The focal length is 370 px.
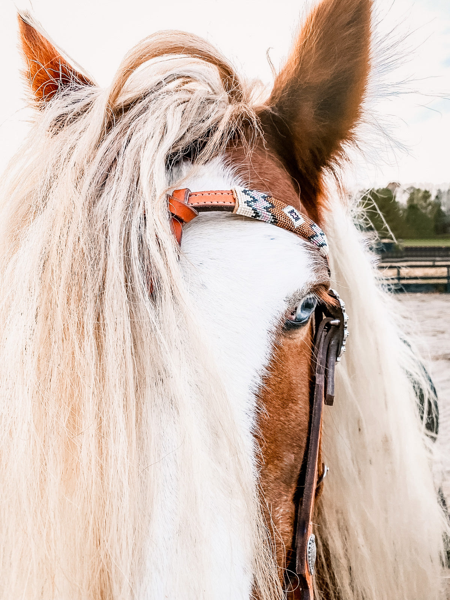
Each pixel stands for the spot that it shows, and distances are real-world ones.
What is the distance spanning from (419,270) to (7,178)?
6.20 meters

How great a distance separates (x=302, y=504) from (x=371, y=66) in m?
0.81

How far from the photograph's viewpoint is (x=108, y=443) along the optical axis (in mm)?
461

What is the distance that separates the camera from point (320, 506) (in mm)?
963

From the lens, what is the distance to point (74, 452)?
0.46 m

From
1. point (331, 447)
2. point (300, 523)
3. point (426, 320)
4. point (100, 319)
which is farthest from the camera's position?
point (426, 320)

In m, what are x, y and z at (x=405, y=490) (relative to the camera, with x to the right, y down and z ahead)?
(0.47, 0.50, 0.98)

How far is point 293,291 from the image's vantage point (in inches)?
22.5

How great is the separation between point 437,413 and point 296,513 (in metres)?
0.75

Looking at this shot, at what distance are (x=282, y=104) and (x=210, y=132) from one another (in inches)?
7.4

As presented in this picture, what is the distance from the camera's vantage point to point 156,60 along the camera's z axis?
0.74 meters

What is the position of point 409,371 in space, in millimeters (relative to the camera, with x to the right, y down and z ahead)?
(532, 207, 1075)

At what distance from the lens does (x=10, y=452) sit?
46 centimetres

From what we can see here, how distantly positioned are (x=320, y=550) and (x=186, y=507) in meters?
0.71

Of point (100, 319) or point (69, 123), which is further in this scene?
point (69, 123)

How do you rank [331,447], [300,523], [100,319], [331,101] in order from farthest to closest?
1. [331,447]
2. [331,101]
3. [300,523]
4. [100,319]

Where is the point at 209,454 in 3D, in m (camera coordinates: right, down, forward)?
(-0.02, 0.20, 0.48)

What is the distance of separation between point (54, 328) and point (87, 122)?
37 centimetres

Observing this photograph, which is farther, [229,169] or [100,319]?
[229,169]

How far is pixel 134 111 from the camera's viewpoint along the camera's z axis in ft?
2.09

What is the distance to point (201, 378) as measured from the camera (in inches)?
19.1

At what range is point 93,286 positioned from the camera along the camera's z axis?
1.65ft
